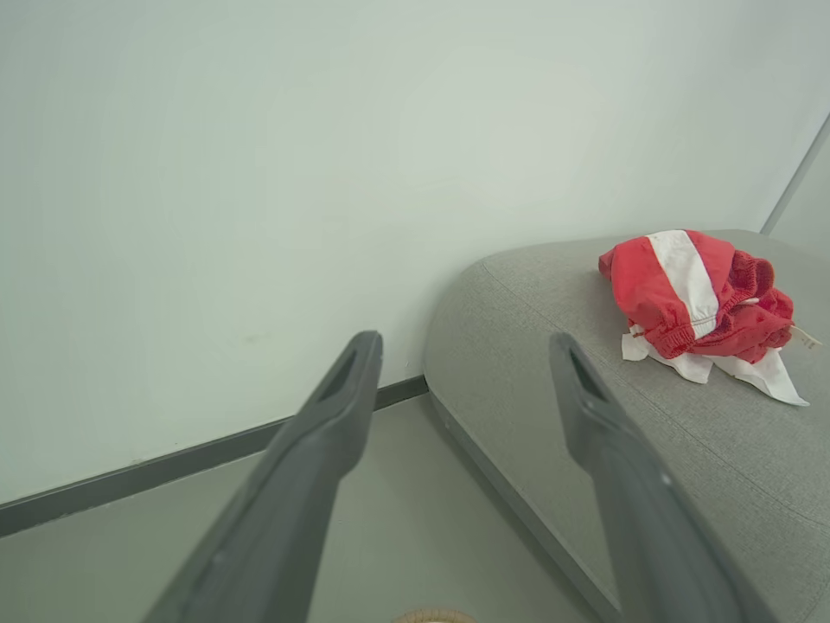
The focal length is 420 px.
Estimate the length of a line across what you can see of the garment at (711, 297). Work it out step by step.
Physical span ≈ 14.5 cm
Edges: (692, 381), (724, 241)
Span in the image = √((724 - 692)² + (381 - 241)²) = 144 px
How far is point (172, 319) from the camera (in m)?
0.443
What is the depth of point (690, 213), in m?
1.064
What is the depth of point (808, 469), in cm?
36.9
